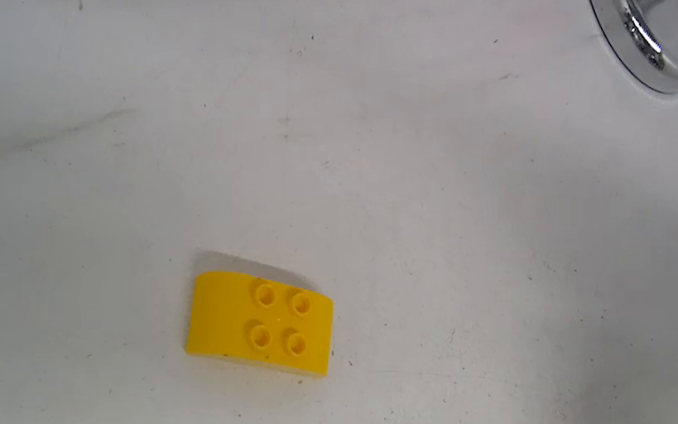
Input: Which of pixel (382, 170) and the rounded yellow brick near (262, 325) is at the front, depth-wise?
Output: rounded yellow brick near (262, 325)
